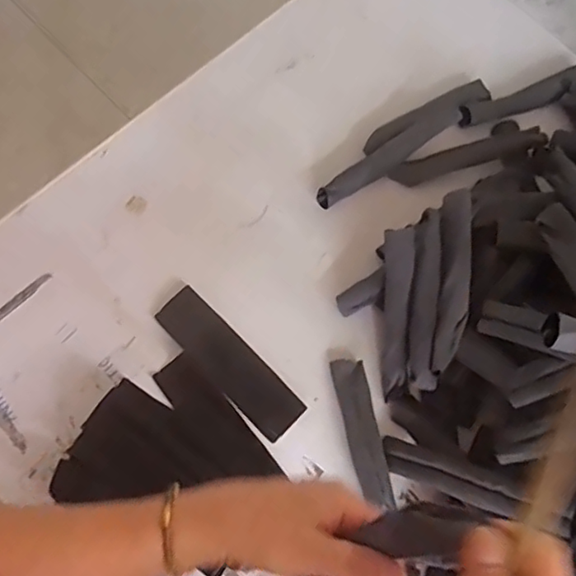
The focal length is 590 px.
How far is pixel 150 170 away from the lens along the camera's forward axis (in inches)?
27.37

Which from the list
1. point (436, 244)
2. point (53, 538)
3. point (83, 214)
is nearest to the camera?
point (53, 538)

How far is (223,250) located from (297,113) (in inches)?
8.06

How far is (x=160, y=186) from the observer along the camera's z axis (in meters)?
0.690

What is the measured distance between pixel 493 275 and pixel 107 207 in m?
0.439

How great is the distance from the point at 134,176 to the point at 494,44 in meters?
0.527

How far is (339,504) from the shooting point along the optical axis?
1.243ft

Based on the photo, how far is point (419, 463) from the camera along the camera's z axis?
60.0 centimetres

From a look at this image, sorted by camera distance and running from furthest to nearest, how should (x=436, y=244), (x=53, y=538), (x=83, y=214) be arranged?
(x=83, y=214) > (x=436, y=244) > (x=53, y=538)

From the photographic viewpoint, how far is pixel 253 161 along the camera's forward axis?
71.1cm

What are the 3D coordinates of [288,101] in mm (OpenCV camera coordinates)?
(0, -236, 738)

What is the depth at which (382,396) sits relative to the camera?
2.117ft

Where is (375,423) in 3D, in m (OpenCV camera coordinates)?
(0.091, 0.141, 0.633)

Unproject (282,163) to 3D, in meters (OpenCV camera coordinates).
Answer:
(-0.007, -0.152, 0.713)

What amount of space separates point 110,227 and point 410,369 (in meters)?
0.371

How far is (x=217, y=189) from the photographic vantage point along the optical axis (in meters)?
0.696

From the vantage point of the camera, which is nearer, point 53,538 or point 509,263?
point 53,538

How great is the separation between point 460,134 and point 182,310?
39.2 centimetres

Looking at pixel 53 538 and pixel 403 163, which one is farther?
pixel 403 163

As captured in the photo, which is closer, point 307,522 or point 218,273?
point 307,522

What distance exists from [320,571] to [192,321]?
1.115 ft

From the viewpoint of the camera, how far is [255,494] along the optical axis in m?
0.378

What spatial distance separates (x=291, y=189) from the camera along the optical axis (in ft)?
2.310
